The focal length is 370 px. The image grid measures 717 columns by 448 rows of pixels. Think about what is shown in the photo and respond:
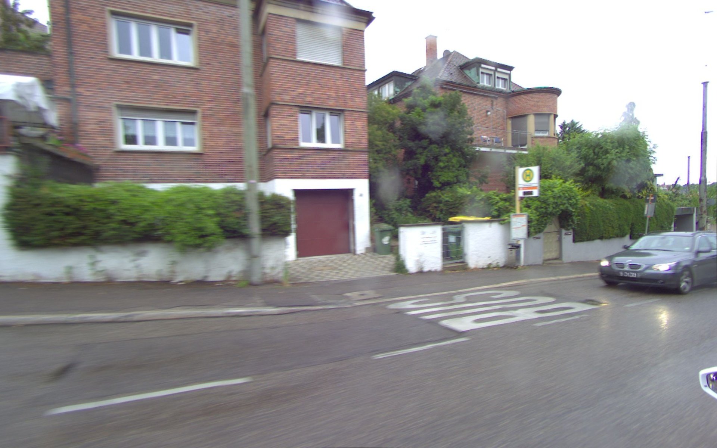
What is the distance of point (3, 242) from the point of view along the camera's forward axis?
723 cm

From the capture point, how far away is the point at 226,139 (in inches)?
527

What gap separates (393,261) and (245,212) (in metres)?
4.66

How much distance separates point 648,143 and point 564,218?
24.0ft

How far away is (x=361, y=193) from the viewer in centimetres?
1377

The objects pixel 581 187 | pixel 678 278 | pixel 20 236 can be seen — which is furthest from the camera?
pixel 581 187

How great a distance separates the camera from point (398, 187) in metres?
19.8

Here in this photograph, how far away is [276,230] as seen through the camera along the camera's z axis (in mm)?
8554

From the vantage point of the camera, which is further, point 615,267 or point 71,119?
point 71,119

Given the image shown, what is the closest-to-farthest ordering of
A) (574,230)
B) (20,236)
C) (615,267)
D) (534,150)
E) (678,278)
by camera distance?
(20,236) < (678,278) < (615,267) < (574,230) < (534,150)

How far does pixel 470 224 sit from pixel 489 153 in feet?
37.4

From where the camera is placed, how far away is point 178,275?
322 inches

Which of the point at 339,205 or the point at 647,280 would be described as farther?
the point at 339,205

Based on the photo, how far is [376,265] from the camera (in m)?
11.9

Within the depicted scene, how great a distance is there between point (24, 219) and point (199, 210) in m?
3.07

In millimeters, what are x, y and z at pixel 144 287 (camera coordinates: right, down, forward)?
(-4601, 1242, 7818)

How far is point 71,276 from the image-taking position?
7563 millimetres

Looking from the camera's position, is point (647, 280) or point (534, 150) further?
point (534, 150)

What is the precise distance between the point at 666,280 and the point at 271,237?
975cm

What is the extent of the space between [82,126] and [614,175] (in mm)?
21208

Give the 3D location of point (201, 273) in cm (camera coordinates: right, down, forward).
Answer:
(-362, 103, 832)

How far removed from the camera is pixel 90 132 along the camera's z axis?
38.2 feet

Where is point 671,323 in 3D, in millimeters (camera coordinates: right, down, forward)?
(5180, 1549, 6139)
